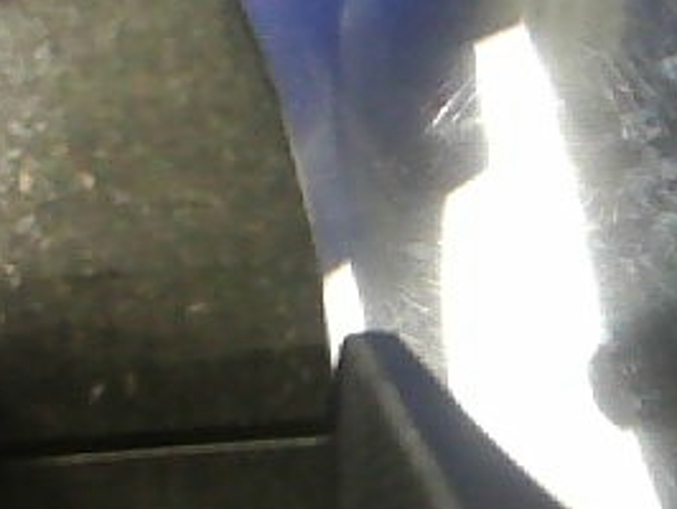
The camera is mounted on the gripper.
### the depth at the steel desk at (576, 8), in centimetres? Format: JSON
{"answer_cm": 60.5}

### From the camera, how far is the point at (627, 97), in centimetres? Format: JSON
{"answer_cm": 57.9}

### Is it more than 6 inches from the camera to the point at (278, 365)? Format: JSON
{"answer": false}

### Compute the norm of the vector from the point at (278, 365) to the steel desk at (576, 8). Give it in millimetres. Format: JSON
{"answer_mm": 519}

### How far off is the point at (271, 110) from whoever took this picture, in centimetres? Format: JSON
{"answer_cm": 11.4}

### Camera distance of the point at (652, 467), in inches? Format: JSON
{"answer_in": 18.9}

